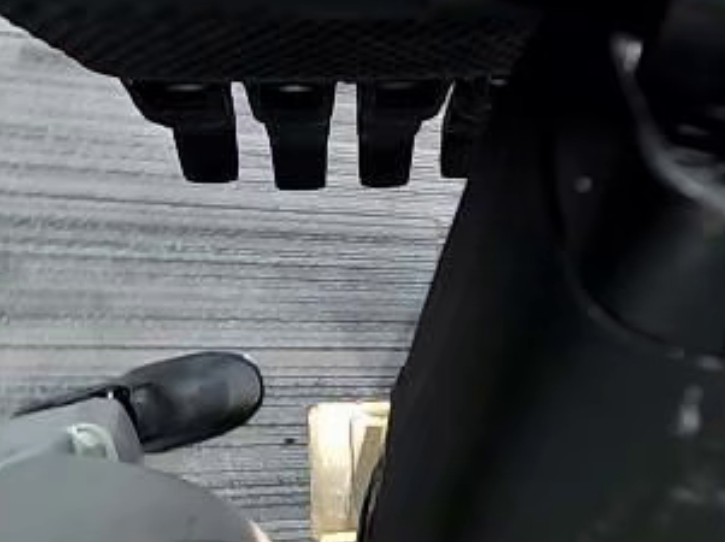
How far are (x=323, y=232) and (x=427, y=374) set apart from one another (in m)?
0.56

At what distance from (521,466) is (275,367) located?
54.5 cm

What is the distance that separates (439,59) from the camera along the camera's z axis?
0.08m

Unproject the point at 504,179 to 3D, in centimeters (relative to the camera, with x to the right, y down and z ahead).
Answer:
(1.2, -0.7, 6.0)

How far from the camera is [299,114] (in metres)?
0.14

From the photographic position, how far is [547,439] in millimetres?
60

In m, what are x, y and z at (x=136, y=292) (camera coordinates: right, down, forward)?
(-0.179, 0.018, 0.580)

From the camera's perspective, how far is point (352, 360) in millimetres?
614

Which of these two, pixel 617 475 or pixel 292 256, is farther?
pixel 292 256

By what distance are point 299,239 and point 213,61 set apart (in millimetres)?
539

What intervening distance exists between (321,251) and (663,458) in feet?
1.86

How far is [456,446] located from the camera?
0.07 metres

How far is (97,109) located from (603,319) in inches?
23.72

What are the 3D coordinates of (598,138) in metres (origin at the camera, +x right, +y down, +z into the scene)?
(0.017, -0.009, 0.053)

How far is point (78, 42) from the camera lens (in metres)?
0.07

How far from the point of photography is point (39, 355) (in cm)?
55.8

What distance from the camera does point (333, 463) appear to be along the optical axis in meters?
0.60

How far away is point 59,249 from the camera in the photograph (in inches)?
22.49

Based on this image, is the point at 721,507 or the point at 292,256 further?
the point at 292,256

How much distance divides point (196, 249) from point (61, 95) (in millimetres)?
163

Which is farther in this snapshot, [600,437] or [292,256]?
[292,256]
